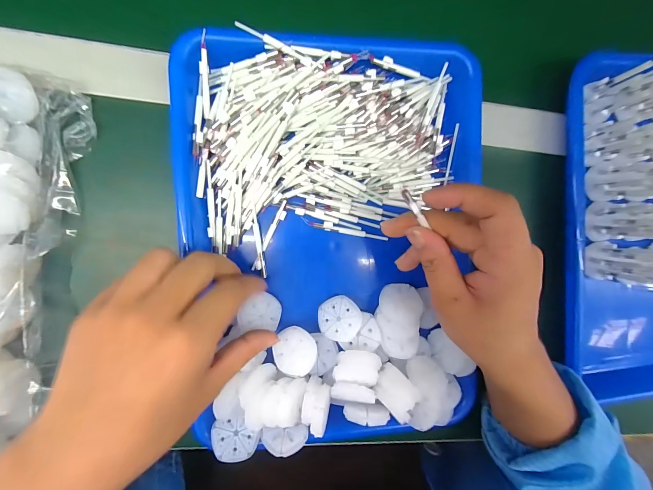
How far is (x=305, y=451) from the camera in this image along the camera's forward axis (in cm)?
30.3

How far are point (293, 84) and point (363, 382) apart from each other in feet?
0.813

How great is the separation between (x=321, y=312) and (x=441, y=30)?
0.715 meters

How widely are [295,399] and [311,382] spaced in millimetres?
19

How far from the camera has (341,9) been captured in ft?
2.318

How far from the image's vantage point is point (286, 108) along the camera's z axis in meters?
0.225

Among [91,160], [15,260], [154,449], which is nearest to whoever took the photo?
[154,449]

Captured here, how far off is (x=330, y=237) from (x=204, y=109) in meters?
0.146

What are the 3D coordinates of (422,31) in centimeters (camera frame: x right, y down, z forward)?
(22.0, -49.1, 67.7)

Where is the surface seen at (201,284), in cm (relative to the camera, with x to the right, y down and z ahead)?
(-8.2, 2.6, 19.3)

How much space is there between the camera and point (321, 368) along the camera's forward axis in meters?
0.266

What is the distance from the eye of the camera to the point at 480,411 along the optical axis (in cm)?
28.5

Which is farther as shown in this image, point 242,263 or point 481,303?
point 242,263

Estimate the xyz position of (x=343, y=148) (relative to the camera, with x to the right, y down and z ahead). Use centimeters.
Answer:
(1.4, -8.2, 25.0)

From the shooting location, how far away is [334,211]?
0.849ft

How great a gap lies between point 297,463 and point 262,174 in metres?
0.282

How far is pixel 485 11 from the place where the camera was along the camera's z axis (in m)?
0.586

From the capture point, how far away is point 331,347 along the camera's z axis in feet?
0.873

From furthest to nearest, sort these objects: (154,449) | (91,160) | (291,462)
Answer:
(291,462) → (91,160) → (154,449)

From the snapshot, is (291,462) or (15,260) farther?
(291,462)

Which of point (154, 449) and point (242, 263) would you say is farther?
point (242, 263)

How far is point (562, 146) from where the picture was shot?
0.952 feet

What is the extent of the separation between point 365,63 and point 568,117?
0.660ft
